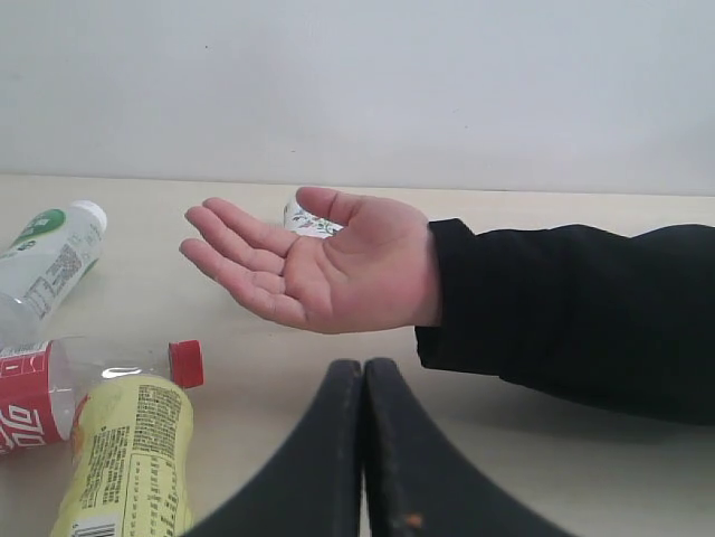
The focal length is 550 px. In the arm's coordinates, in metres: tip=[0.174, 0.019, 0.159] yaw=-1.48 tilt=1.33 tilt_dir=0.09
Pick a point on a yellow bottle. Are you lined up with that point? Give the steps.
Yellow bottle: pixel (124, 449)
Spot straight below the gripper: below the picture
Offset right in the picture ≈ -0.110 m
Offset up in the picture ≈ 0.089 m
Picture right, in the arm's axes = (cos(yaw), sin(yaw)) = (cos(-1.48), sin(-1.48)) = (0.091, -0.996)
Picture up, in the arm's axes = (-sin(yaw), cos(yaw)) = (0.996, 0.091)
Move = offset right × picture right + offset up × picture up = -0.110 × (0.091, -0.996) + 0.089 × (0.996, 0.091) = (0.079, 0.118) m
New position = tip + move = (0.174, 0.019) + (0.079, 0.118) = (0.253, 0.137) m
Length of the move = √(0.079² + 0.118²) = 0.142 m
Lined up (within 0.02 m)? 0.142 ≥ 0.02, so no
